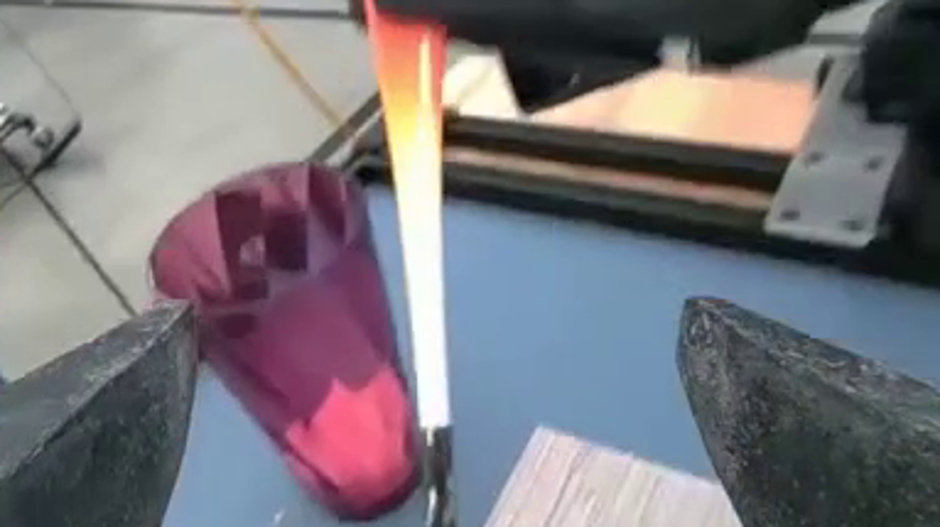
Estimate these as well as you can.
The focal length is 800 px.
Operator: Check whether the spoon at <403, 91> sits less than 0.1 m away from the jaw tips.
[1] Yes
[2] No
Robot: 1
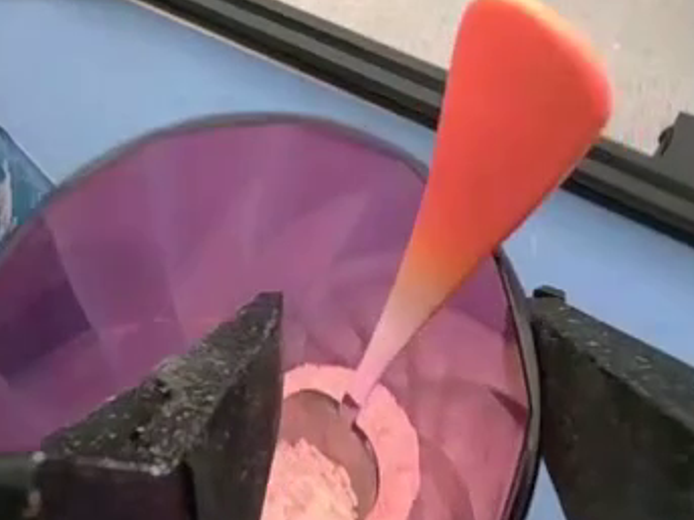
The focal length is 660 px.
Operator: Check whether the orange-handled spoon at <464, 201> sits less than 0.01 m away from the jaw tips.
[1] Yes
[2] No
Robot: 2
